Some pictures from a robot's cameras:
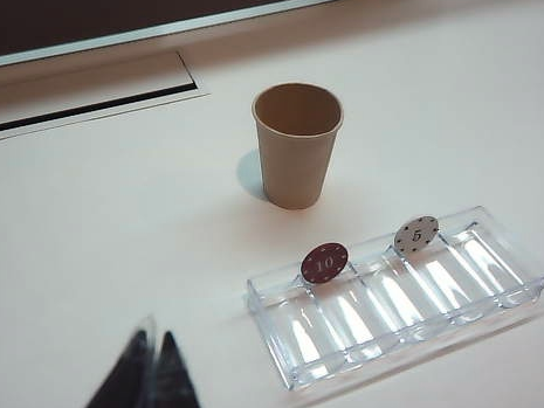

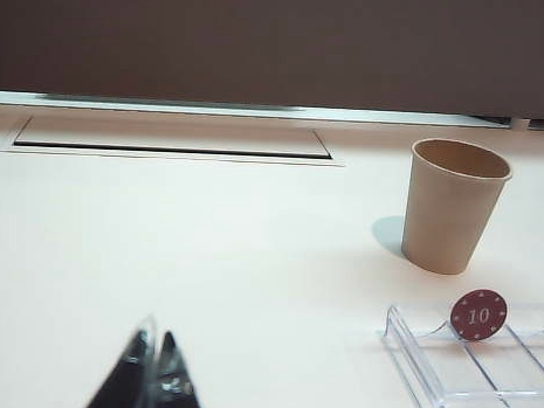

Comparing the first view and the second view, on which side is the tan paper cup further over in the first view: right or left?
Left.
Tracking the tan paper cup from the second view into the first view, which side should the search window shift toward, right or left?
Left.
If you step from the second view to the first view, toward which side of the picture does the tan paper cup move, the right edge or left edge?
Left edge.
